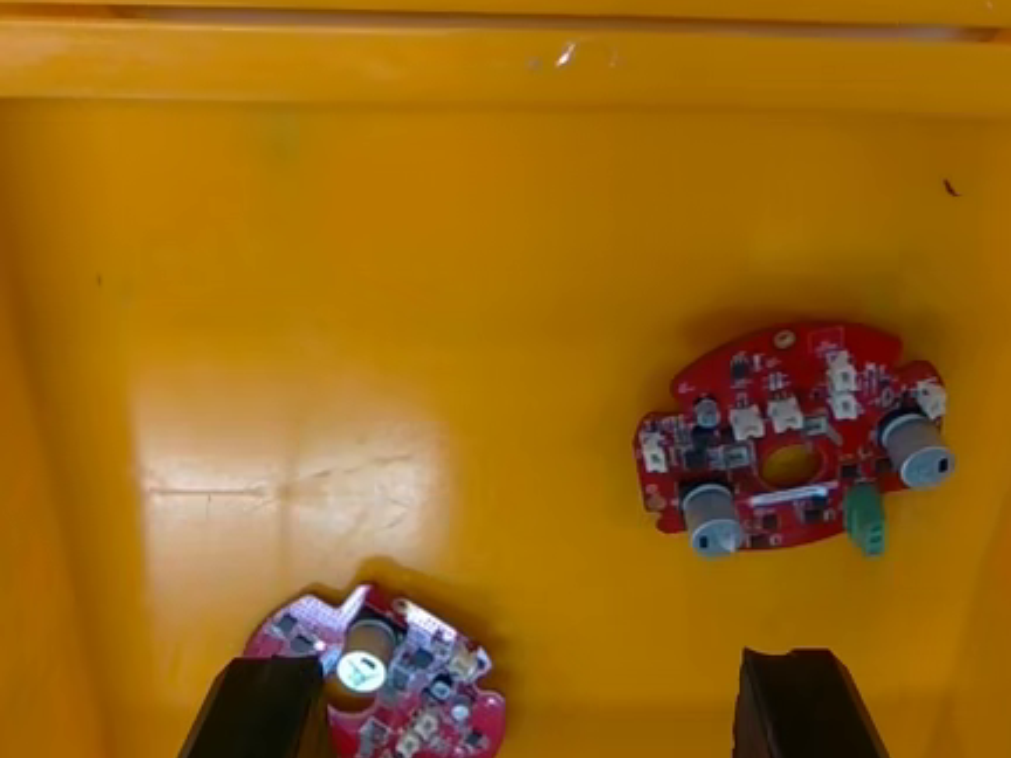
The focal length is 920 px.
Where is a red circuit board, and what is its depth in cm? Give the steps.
Location: (747, 415)
Opposite edges: (637, 467), (943, 403)
Span in pixels = sqrt((943 - 637)^2 + (467 - 403)^2) = 313 px
Real span: about 8.9 cm
Distance = focal length * real span / span in pixels = 920 * 8.9 / 313 = 26.2 cm
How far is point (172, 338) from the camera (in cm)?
26.1
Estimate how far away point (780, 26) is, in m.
0.17
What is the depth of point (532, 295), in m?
0.26
